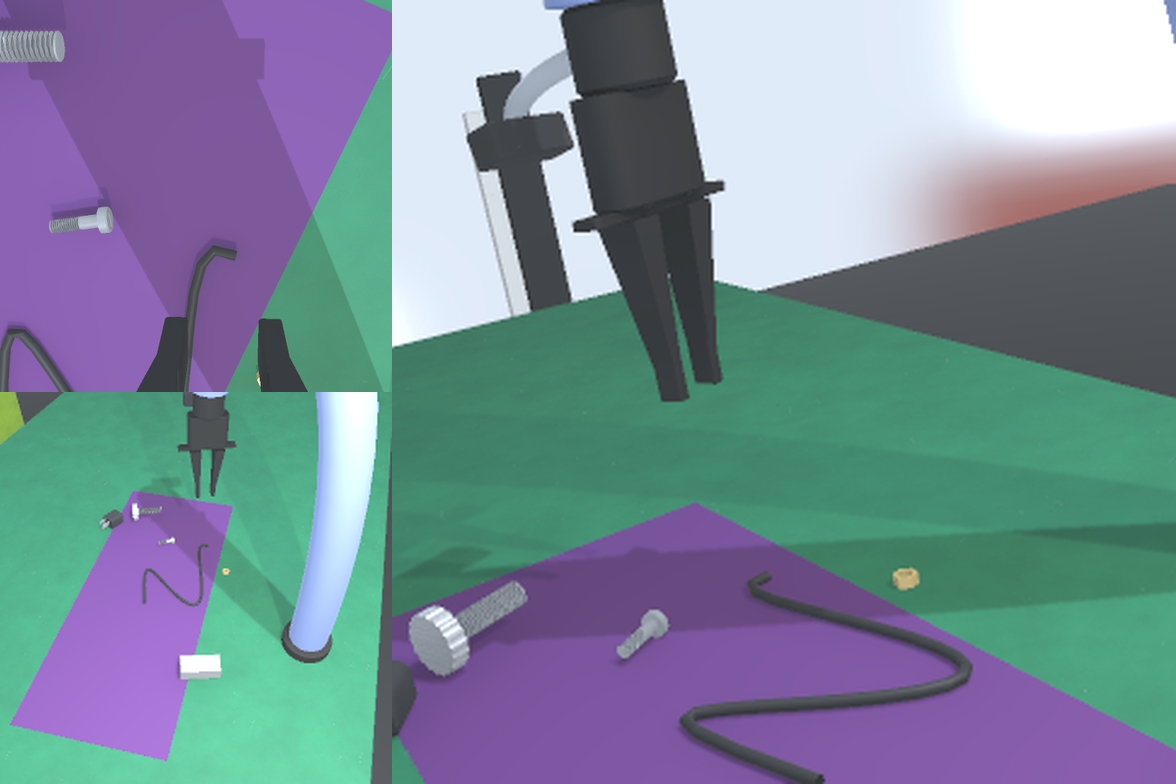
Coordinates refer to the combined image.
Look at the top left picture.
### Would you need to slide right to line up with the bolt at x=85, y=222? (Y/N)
N

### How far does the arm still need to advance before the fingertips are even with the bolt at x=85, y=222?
112 mm

